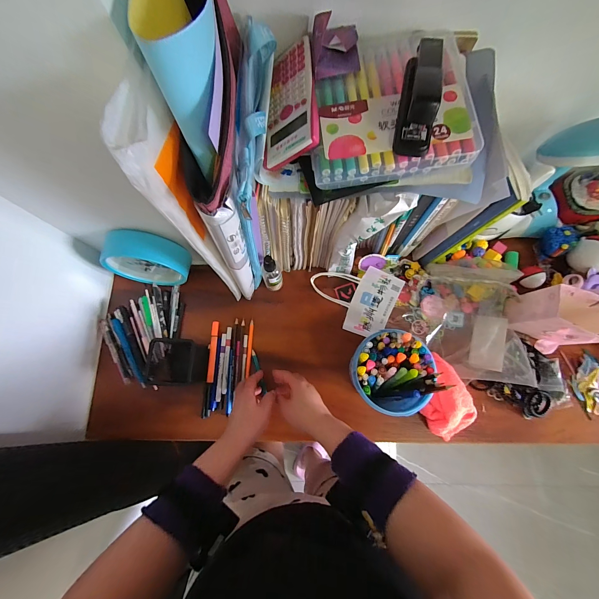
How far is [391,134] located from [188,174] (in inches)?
9.01

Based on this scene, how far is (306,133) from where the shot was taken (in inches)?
12.73

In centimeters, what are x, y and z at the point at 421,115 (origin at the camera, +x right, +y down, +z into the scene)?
(12.1, -18.3, 28.1)

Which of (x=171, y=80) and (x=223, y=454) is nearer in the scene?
(x=171, y=80)

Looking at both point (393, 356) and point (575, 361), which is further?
point (575, 361)

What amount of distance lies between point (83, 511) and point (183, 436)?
0.603ft

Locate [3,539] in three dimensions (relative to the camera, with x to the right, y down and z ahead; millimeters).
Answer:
(-329, 267, 314)

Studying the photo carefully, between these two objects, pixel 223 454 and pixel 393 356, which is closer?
pixel 223 454

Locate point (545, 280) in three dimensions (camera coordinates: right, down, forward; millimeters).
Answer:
(499, -39, 574)

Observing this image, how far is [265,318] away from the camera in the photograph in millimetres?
600

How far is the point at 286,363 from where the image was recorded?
57.4 centimetres

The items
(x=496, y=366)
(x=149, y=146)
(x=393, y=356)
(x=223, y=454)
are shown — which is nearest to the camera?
(x=149, y=146)

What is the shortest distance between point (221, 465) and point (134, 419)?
0.935 ft

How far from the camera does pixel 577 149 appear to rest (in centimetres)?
30.4

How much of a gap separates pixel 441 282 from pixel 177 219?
19.77 inches

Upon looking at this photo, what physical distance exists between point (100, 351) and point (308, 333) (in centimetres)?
43.7

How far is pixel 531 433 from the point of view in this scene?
54.0 centimetres

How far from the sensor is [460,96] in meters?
0.322

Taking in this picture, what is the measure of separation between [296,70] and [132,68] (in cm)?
21.4

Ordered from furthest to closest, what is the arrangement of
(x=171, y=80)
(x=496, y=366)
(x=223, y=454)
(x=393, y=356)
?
(x=496, y=366)
(x=393, y=356)
(x=223, y=454)
(x=171, y=80)

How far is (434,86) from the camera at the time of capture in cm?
27.1

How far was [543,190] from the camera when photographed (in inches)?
22.39

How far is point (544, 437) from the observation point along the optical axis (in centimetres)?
54.0
